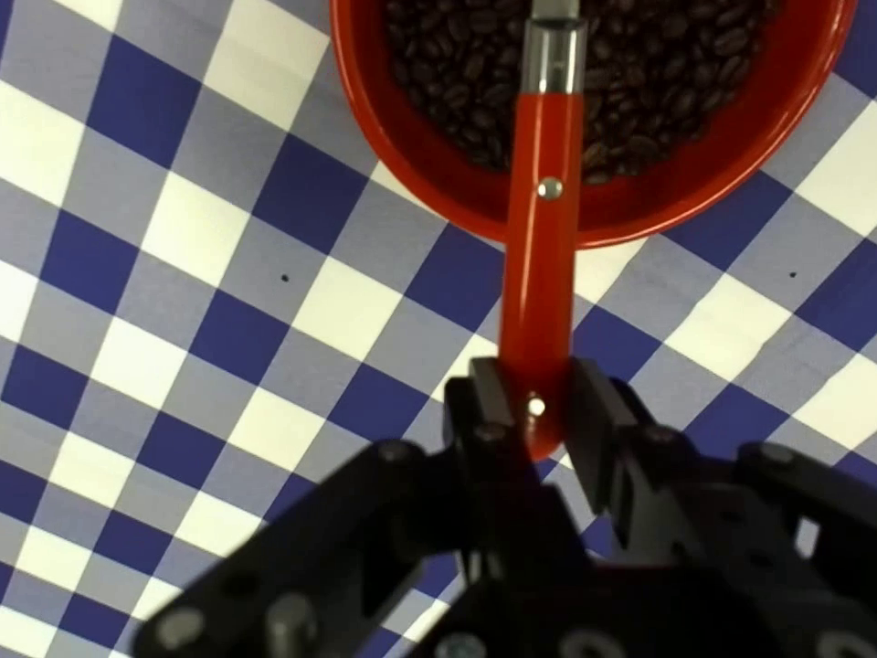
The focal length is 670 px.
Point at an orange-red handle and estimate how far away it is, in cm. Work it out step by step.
Pixel: (547, 143)
Opposite edges: (504, 274), (573, 278)
Size in pixels = sqrt((573 - 504)**2 + (278 - 274)**2) = 69 px
True size ~ 1.6 cm
Distance = focal length * true size / size in pixels = 670 * 1.6 / 69 = 15.5 cm
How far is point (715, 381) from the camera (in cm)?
33.4
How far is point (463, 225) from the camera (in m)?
0.25
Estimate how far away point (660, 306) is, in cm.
31.7
